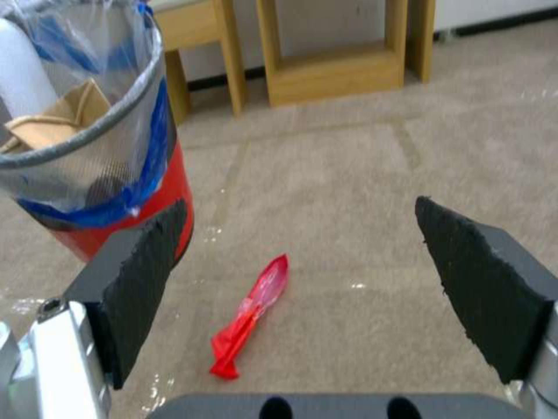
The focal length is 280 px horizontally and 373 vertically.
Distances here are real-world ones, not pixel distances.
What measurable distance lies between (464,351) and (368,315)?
147mm

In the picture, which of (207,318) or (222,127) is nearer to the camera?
(207,318)

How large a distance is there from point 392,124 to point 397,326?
0.66m

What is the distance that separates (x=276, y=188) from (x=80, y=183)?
1.968ft

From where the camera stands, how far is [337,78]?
4.084 ft

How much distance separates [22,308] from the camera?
0.67 meters

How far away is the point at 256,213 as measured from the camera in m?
0.77

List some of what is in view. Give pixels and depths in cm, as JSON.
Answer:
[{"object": "wrapper", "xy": [251, 315], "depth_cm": 48.3}]

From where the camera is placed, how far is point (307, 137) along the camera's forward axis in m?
1.03

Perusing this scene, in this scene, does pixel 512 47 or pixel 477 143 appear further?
pixel 512 47

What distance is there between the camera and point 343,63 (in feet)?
4.09

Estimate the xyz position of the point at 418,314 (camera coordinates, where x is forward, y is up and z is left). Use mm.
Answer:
(488, -136, -240)

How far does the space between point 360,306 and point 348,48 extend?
1188 mm

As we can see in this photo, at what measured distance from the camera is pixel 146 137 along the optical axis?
0.30m

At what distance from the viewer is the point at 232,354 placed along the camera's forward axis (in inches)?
17.71

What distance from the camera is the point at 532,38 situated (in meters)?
1.31

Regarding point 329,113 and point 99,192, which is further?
point 329,113

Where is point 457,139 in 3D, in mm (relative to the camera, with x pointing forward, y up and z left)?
(845, 158, -533)
